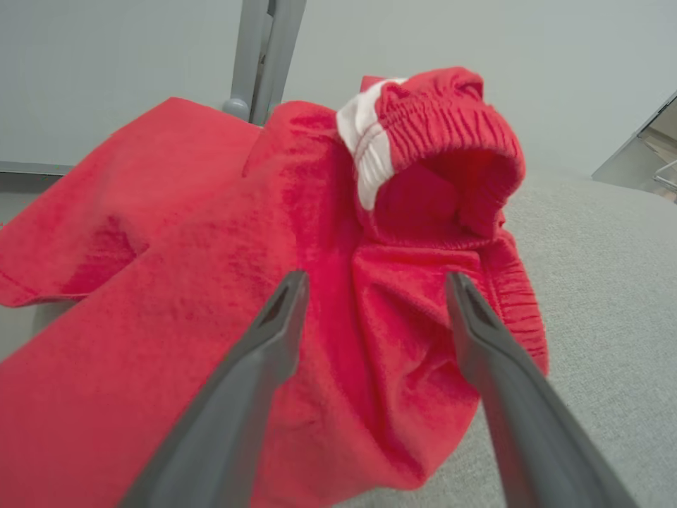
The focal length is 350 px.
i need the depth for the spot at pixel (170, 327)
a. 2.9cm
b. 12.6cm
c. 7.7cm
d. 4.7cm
b
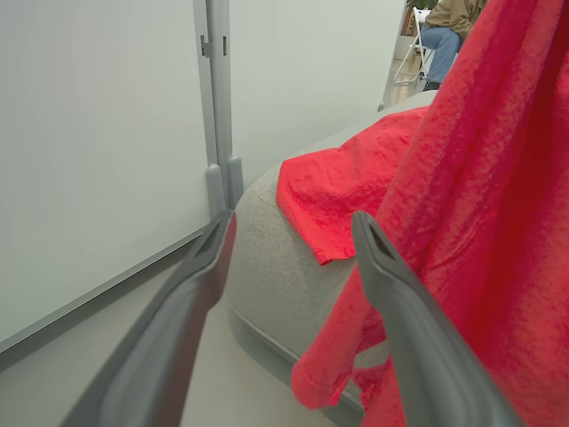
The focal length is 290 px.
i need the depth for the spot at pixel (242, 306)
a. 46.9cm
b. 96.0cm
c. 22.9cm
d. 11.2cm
a
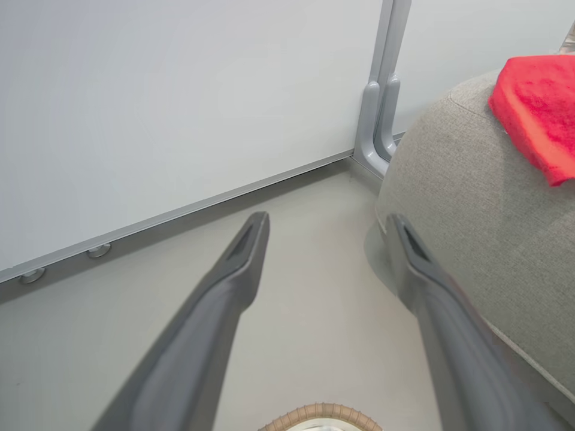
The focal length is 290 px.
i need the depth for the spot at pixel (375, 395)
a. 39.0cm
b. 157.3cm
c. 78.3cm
a
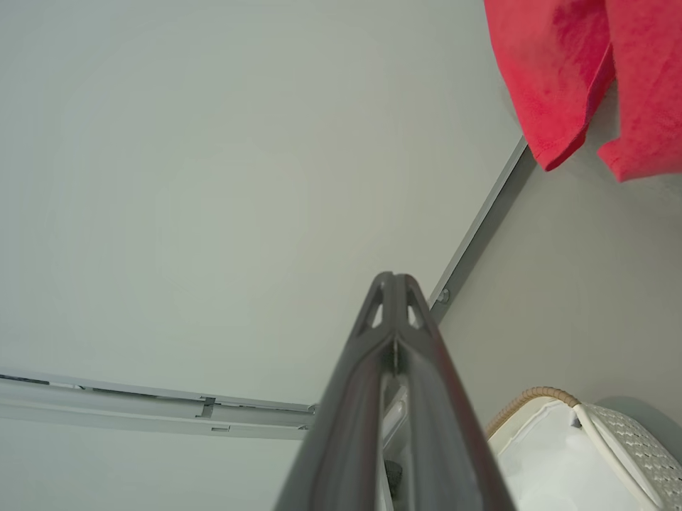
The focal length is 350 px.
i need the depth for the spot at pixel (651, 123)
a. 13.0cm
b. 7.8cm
a
